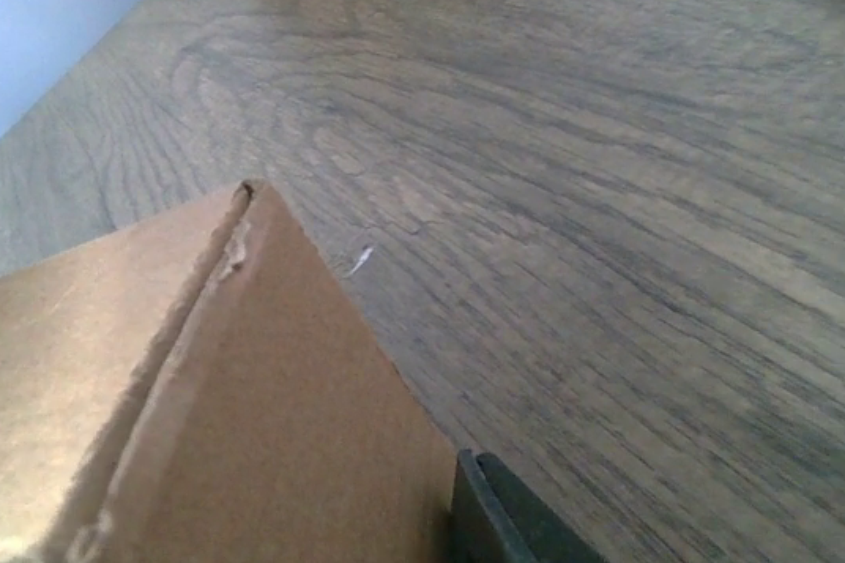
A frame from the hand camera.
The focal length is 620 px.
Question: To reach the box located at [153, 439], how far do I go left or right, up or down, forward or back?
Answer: 17 mm left; 37 mm up; 32 mm back

